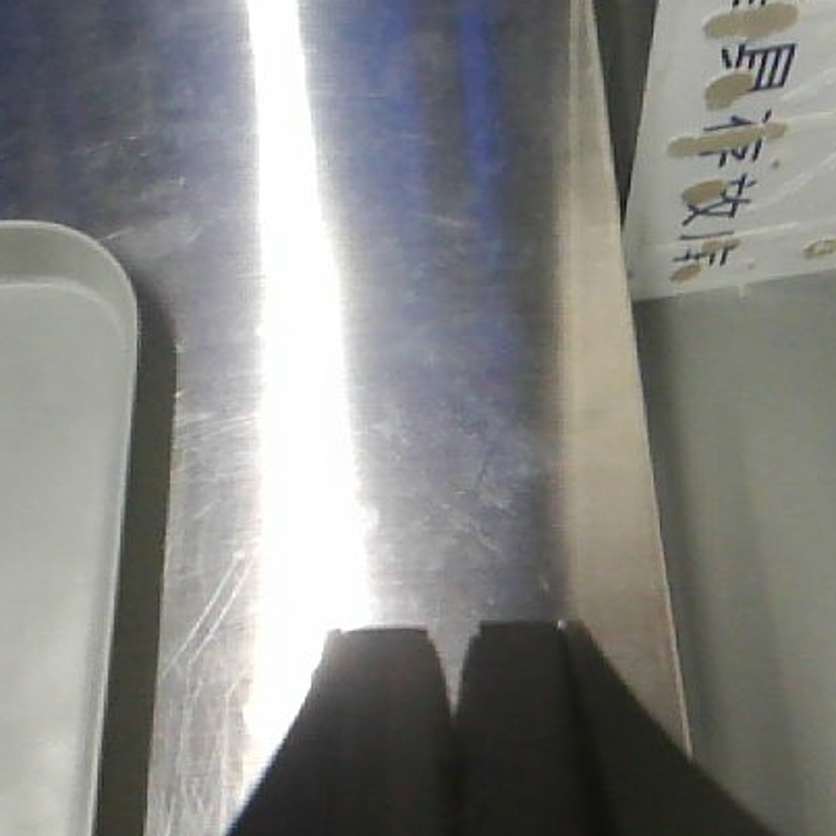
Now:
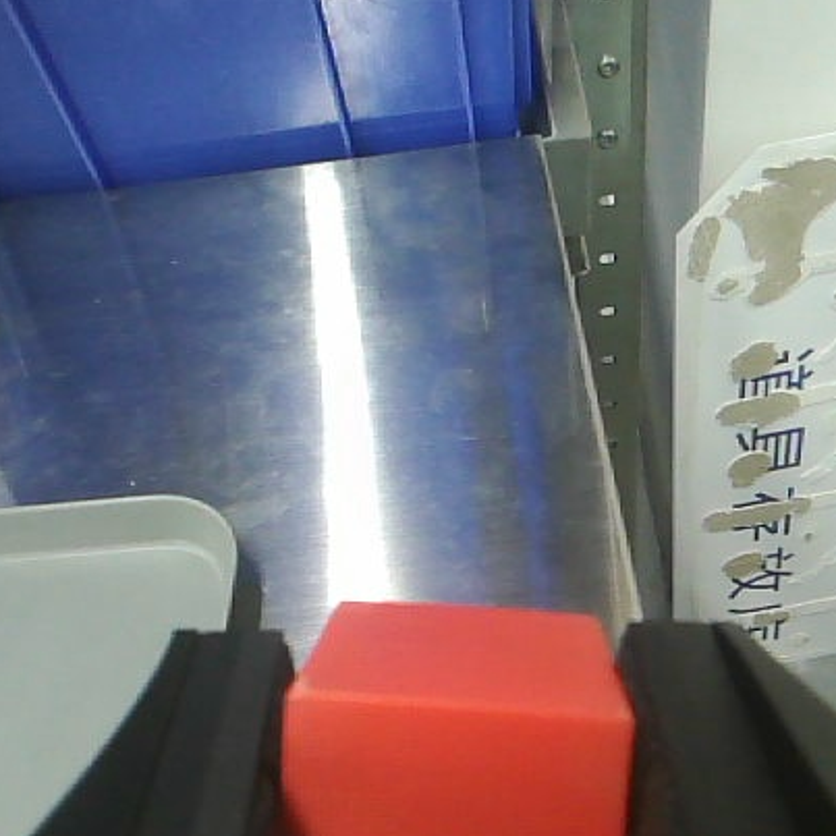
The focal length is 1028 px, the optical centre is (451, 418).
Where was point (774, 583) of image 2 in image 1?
[731, 211]
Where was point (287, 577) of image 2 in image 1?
[206, 333]
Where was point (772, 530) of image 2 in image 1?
[740, 155]
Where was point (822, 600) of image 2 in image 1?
[776, 228]
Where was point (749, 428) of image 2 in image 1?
[737, 42]
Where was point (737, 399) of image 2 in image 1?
[729, 7]
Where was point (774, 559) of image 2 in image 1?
[736, 186]
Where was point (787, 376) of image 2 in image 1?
out of view
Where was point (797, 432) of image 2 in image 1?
[788, 49]
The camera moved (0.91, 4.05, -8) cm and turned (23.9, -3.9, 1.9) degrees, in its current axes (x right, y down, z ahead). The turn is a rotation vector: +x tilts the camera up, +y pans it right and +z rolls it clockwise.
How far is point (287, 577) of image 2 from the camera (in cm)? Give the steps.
Match in image 1: (206, 333)
Lens distortion: small
With the camera's turn undone = (206, 333) rotated by (-23.9, 3.9, -1.9) degrees = (273, 781)
Parallax in y = 781 - 577 = 204 px
Pixels from centre = 781 - 418 = 363 px
Depth = (focal length * move down - pixels from centre * move ahead) / parallax = (1028 * 4.05 - 363 * (-8)) / 204 = (4163.4 - (-2904)) / 204 = 7067.4 / 204 = 34.6 cm
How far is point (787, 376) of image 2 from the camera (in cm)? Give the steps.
Match in image 1: out of view, so can't triangulate
Depth: about 89.6 cm
